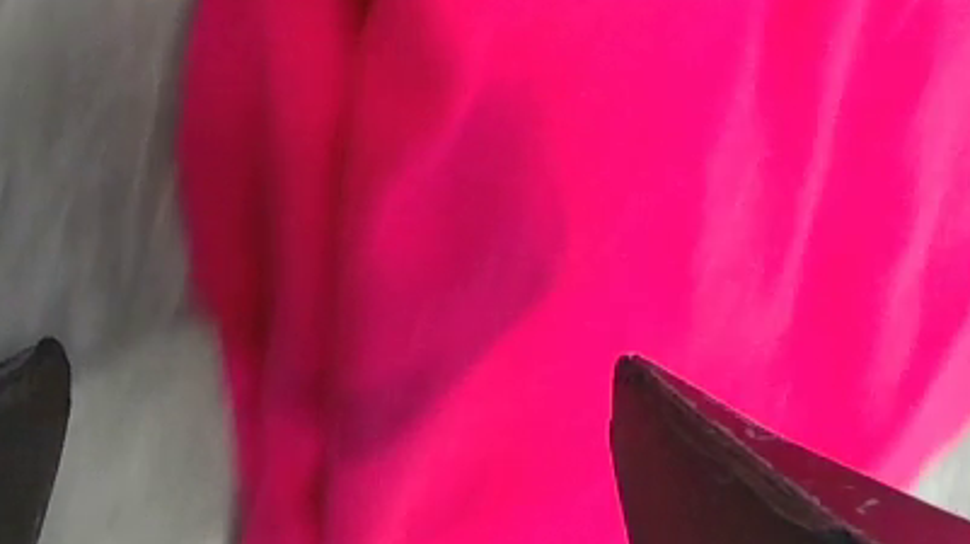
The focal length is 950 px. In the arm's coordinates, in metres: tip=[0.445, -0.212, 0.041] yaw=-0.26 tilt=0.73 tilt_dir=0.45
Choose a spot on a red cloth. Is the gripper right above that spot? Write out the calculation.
Red cloth: at (702, 66)
Where the gripper would land: (305, 346)
Error right in the picture ~ 0.073 m
Error up in the picture ~ 0.040 m
Picture right, in the arm's axes = (cos(yaw), sin(yaw)) = (cos(-0.26), sin(-0.26)) = (0.966, -0.257)
Picture up, in the arm's axes = (-sin(yaw), cos(yaw)) = (0.257, 0.966)
Move = error right * picture right + error up * picture up = 0.073 * (0.966, -0.257) + 0.040 * (0.257, 0.966) = (0.081, 0.020) m
New position = tip + move = (0.445, -0.212) + (0.081, 0.020) = (0.526, -0.192) m
Length of the move = sqrt(0.081**2 + 0.020**2) = 0.083 m
Lined up (within 0.02 m)? 0.083 >= 0.02, so no
